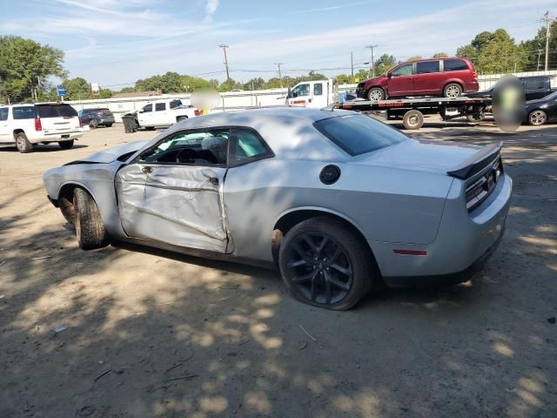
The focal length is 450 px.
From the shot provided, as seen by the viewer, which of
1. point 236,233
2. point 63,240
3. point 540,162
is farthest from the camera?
point 540,162

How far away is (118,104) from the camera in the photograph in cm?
6025

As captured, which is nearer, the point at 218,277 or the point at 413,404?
the point at 413,404

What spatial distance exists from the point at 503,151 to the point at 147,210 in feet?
29.3

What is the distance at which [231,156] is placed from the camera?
12.6ft

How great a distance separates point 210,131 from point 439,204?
7.01ft

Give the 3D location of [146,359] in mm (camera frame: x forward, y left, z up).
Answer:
(2947, 861, -980)

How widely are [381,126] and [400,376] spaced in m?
2.52

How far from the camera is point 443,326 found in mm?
3115

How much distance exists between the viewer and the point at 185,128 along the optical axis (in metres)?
4.19

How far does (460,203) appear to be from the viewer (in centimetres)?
282

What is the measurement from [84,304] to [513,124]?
40.8 feet

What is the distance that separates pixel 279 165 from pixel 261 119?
0.54 m

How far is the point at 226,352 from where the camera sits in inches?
117

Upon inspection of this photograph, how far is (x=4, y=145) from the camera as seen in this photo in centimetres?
1831

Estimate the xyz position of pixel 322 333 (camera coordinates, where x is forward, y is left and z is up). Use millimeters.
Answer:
(3111, -303, -861)

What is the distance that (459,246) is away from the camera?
286 centimetres

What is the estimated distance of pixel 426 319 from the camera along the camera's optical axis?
322cm

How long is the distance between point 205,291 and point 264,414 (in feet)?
5.45

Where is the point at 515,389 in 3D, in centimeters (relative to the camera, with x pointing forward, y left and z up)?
(244, -128, -98)

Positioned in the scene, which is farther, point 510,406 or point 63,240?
point 63,240

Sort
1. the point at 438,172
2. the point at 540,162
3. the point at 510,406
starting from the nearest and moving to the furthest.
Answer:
the point at 510,406 → the point at 438,172 → the point at 540,162

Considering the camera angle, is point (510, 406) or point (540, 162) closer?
point (510, 406)
